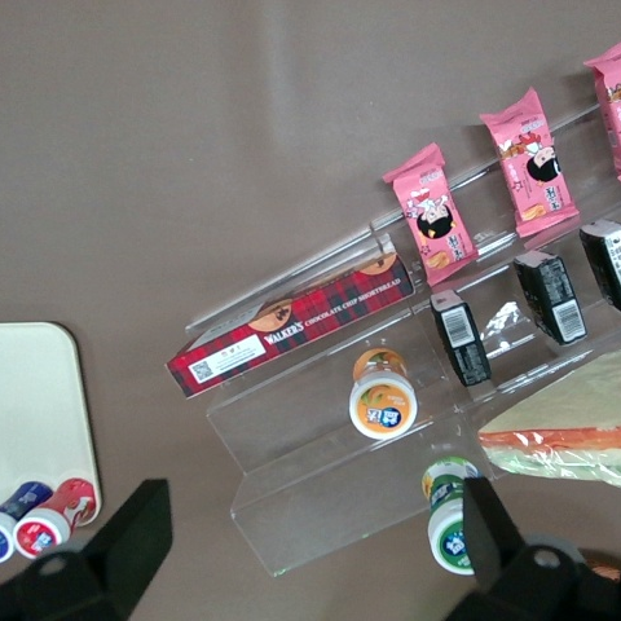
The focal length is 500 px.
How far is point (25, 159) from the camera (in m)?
0.538
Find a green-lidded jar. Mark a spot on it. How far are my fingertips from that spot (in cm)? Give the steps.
Where the fingertips would meet: at (321, 482), depth ≈ 15.5 cm
Green-lidded jar: at (450, 537), depth ≈ 36.0 cm
Ahead = object depth − fingertip depth = 36.0 − 15.5 = 20.5 cm
Right of the fingertips ≈ 8.1 cm
Down from the fingertips ≈ 11.1 cm
Distance = √(ahead² + right² + down²) = √(20.5² + 8.1² + 11.1²) = 24.7 cm
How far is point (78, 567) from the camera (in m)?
0.099
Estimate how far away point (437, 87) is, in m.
0.510
